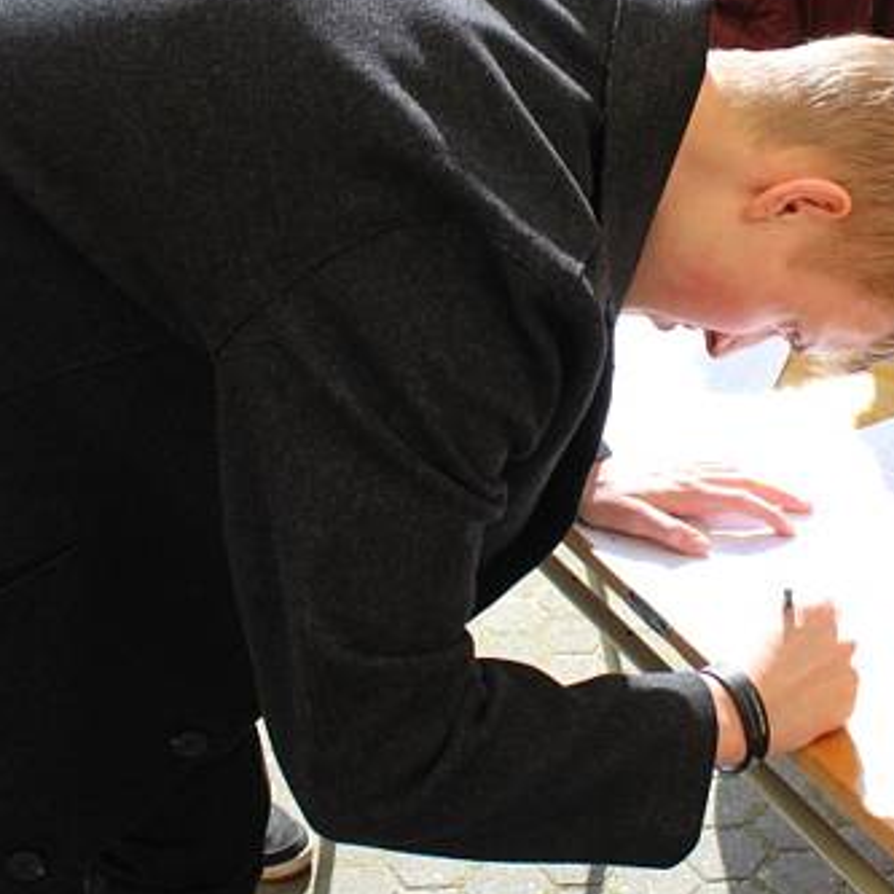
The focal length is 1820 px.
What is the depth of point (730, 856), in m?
2.412
